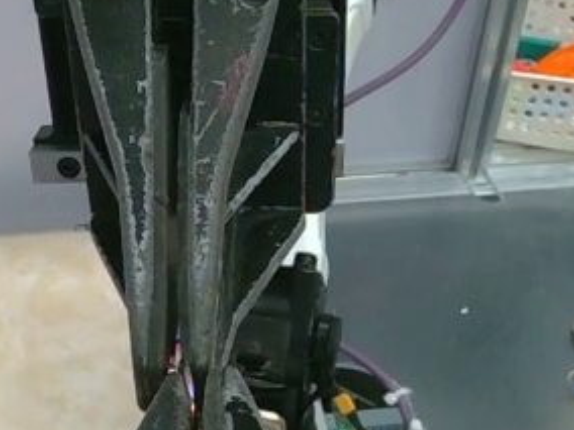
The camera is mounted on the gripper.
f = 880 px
What's the 3D distance point [570, 33] to point [243, 243], in centimeters?
Answer:
94.5 centimeters
in the picture how much farther away point [37, 362] is than point [243, 243]
(in centimeters)
Answer:
45.1 centimeters
Report the depth value at point [536, 356]. (in centimeters)
Answer:
68.3 centimeters
What's the depth to point [35, 263], in centimeters?
Answer:
74.5 centimeters
Checking: how far is point [354, 324] from my camera right now, in centimeters?
Answer:
69.9 centimeters
Does the gap between the lens and point [570, 33] exceed 200 centimeters? Yes or no?
Answer:
No
In three-dimensional space, how far apart are point [536, 356] and point [37, 362], in centimeters?
Answer:
38.3 centimeters
Camera distance of point [265, 71], in centimeters?
Answer:
19.4 centimeters
